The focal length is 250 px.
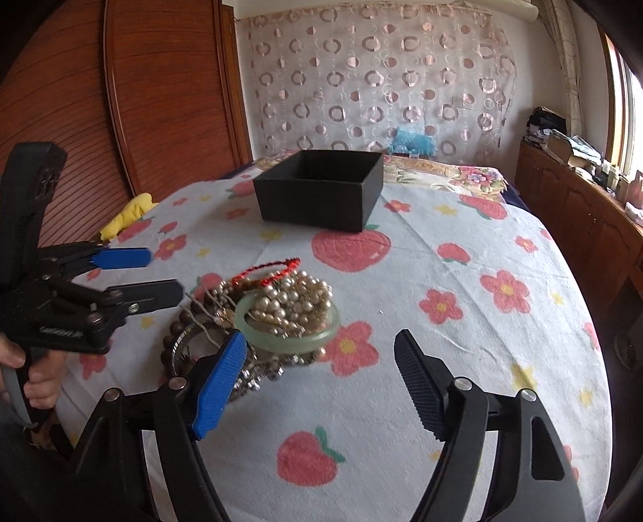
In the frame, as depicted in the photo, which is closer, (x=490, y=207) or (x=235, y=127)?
(x=490, y=207)

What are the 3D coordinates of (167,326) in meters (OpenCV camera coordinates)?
(-0.133, 0.048, 0.183)

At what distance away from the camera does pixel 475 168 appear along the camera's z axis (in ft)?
3.626

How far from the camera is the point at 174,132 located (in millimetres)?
837

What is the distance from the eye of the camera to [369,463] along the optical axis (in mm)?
100

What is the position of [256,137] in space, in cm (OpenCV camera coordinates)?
(-62.4, -130.6, 212.0)

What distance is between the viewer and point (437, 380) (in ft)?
0.247

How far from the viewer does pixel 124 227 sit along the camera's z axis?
0.534 m

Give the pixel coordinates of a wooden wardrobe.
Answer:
(120, 120)

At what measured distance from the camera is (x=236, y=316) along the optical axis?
15.6cm

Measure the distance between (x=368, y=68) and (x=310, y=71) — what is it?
49.2cm

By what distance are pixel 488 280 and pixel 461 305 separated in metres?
0.047

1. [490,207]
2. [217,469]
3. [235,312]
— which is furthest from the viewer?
[490,207]

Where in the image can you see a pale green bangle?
(289, 333)

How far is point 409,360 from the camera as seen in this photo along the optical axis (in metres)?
0.095

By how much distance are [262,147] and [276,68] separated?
818mm

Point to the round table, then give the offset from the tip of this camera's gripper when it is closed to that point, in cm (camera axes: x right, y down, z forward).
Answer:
(461, 361), offset (9.4, 2.4, 0.9)

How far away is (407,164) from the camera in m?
1.219

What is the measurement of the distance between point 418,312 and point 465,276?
67 millimetres

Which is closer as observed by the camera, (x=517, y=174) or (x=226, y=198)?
(x=226, y=198)
